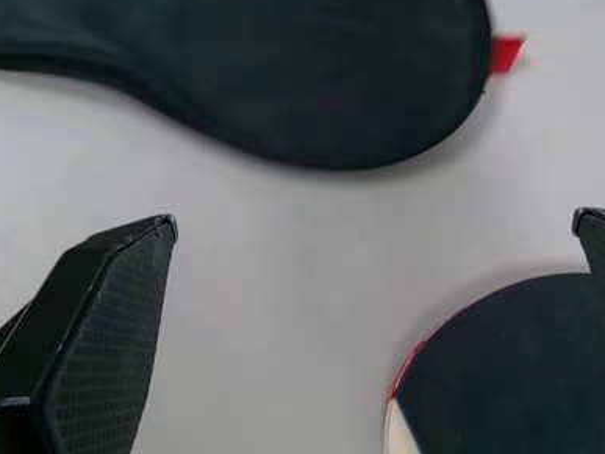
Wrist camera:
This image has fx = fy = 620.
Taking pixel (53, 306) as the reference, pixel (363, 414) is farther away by 6 inches.
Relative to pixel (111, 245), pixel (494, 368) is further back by 6 inches.
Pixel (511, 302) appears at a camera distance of 10 inches.
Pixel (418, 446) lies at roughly 9 inches from the camera.
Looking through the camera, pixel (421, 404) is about 9 inches away.
